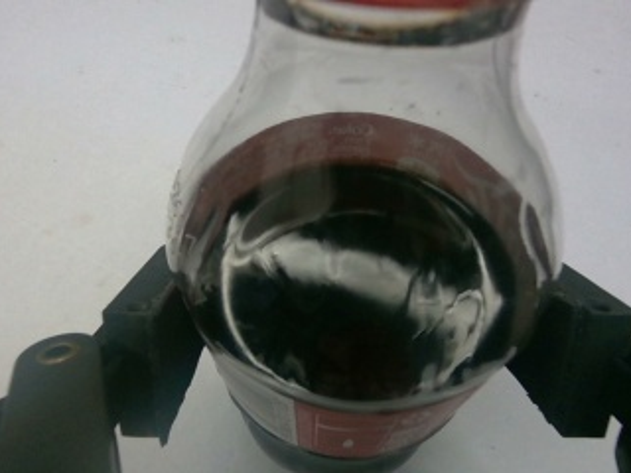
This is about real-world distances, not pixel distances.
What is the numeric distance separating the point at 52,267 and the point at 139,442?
91 mm

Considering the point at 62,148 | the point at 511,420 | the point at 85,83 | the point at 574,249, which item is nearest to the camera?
the point at 511,420

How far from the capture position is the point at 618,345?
7.2cm

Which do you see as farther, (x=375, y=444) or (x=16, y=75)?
(x=16, y=75)

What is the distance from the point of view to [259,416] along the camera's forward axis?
8.2 cm

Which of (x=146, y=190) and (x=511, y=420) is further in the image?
(x=146, y=190)

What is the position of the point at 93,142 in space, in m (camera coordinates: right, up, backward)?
(-0.124, 0.052, -0.236)

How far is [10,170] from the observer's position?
223mm

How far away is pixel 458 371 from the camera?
66 millimetres

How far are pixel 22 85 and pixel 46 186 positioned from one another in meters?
0.10

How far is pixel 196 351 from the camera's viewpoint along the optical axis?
0.09m

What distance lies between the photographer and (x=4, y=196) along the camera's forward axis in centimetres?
21.1

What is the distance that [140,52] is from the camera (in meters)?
0.29

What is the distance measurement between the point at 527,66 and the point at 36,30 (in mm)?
353

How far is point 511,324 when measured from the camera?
2.81 inches

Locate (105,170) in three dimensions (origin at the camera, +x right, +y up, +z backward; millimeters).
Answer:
(-111, 35, -223)

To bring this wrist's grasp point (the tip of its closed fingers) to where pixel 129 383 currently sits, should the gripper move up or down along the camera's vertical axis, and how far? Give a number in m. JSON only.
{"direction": "down", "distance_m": 0.019}

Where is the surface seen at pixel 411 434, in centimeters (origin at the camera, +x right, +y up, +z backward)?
(1.7, -3.6, -7.8)

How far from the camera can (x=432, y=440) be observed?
14.7cm

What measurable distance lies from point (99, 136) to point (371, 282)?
22.5cm

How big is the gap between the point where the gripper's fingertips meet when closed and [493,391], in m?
0.09

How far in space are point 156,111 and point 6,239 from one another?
4.24 inches

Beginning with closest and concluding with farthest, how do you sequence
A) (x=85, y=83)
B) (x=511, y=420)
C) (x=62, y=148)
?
(x=511, y=420), (x=62, y=148), (x=85, y=83)

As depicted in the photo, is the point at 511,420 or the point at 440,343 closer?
the point at 440,343

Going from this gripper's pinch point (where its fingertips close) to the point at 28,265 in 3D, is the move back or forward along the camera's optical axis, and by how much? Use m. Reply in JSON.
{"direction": "forward", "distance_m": 0.075}

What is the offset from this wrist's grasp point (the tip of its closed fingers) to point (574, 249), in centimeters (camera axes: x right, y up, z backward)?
(11.1, 0.1, -8.3)

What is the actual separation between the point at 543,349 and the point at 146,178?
19.6 cm
